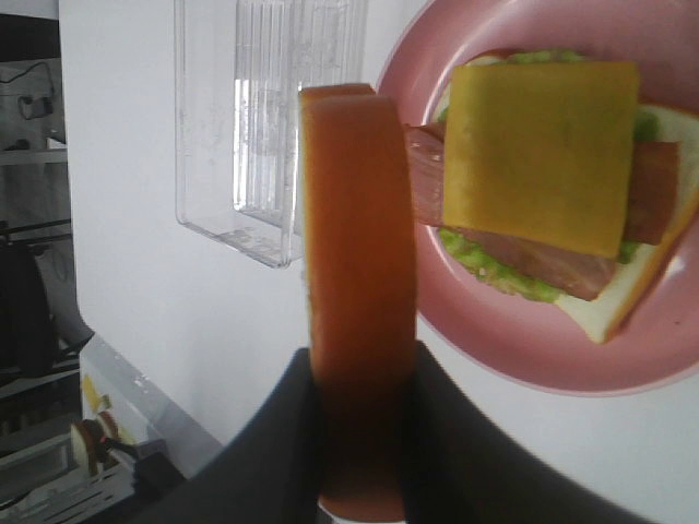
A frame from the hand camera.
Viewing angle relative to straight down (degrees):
45 degrees
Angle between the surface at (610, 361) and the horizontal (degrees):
60 degrees
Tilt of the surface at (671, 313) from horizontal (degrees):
13 degrees
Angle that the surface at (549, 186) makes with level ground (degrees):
4 degrees
